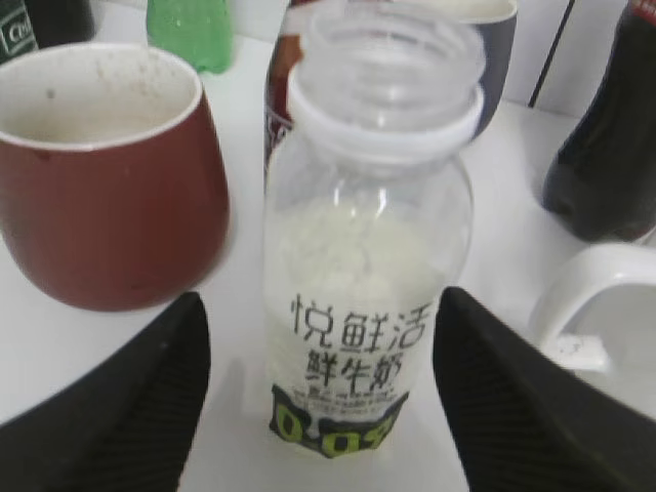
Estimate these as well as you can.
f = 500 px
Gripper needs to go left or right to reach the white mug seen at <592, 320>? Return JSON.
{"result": "right"}
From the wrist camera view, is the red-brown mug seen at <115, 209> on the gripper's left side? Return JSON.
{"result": true}
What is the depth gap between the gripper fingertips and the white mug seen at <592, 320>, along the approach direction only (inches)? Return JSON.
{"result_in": 2.2}
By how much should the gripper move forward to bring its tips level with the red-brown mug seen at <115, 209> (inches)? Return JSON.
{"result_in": 2.3}
